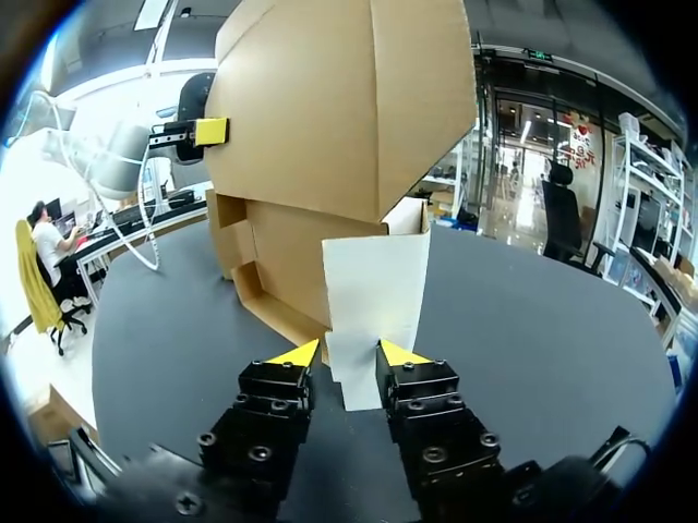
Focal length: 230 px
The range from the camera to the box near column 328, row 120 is 8 centimetres.
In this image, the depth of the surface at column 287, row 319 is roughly 23 centimetres.
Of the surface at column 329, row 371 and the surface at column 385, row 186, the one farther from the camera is the surface at column 329, row 371.
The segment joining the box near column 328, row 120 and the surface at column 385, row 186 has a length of 4 centimetres.
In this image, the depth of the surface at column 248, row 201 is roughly 22 centimetres.
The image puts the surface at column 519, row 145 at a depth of 326 centimetres.
